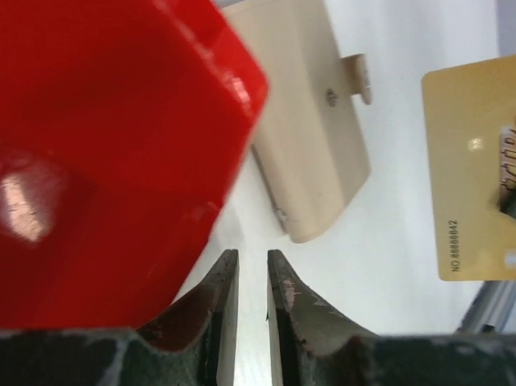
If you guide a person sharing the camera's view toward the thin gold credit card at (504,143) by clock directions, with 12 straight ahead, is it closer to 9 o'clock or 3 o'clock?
3 o'clock
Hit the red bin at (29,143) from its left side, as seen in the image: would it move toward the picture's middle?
yes
